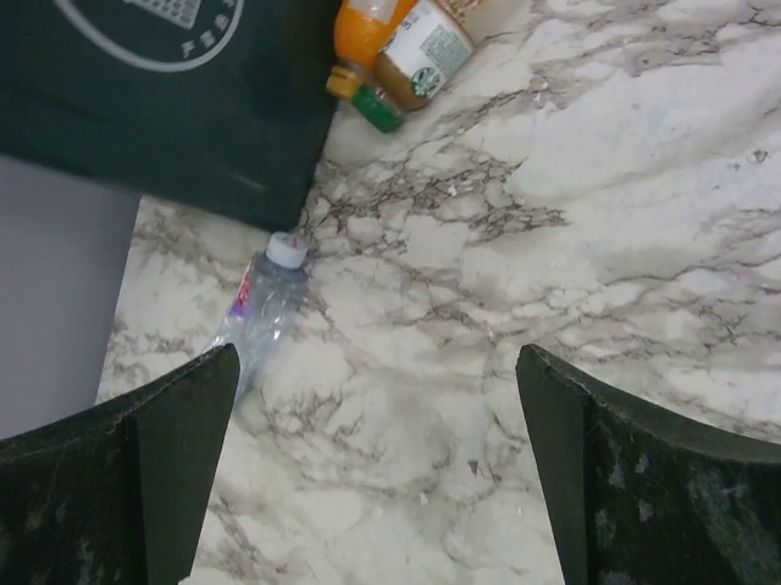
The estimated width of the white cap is three centimetres.
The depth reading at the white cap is thirty-nine centimetres.
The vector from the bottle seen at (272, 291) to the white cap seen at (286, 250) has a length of four centimetres.
